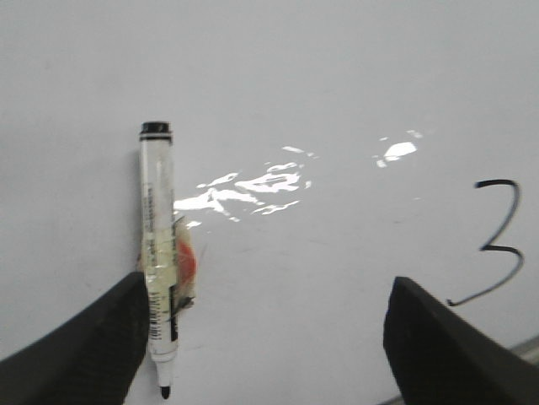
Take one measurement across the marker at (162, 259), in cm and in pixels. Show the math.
Physical size ≈ 1.7 cm
Edge pixels: (140, 261), (176, 259)
Size in pixels = √((176 − 140)² + (261 − 259)²) = 36 px
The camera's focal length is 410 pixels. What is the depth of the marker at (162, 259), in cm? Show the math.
Distance = focal length × physical size ÷ size in pixels = 410 × 1.7 ÷ 36 = 19.4 cm
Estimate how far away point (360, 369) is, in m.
0.265
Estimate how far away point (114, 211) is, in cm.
21.3
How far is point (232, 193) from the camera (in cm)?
23.0
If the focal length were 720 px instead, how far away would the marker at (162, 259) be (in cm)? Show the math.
Distance = focal length × physical size ÷ size in pixels = 720 × 1.7 ÷ 36 = 34.0 cm
